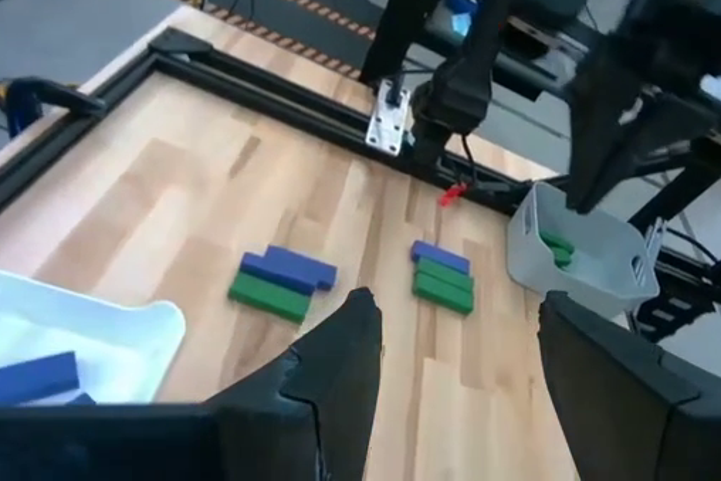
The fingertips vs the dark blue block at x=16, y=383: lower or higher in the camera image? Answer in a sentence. In the camera image, the fingertips appear higher than the dark blue block at x=16, y=383.
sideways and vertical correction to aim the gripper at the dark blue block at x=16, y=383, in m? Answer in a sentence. Centering the claw on the dark blue block at x=16, y=383 means moving it 0.283 m to the left and 0.147 m down.
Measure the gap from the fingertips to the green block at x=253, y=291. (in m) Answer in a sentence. From the end effector fingertips to the green block at x=253, y=291 it is 0.364 m.
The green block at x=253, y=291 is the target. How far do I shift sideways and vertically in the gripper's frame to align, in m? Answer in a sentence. The in-plane displacement from the gripper axis to the green block at x=253, y=291 amounts to 0.167 m to the left and 0.146 m down.
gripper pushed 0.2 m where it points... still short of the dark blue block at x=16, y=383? no
